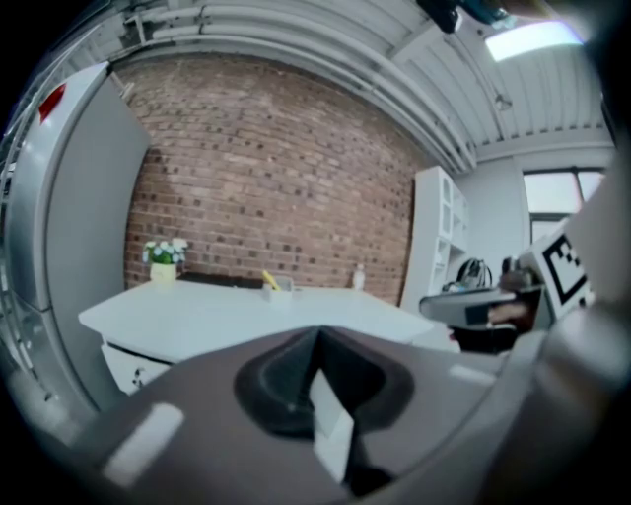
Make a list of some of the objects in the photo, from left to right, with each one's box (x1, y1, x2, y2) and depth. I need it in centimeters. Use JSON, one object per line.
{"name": "white pen holder", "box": [262, 276, 294, 308], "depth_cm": 56.7}
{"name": "white shelf cabinet", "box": [400, 167, 468, 315], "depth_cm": 102.2}

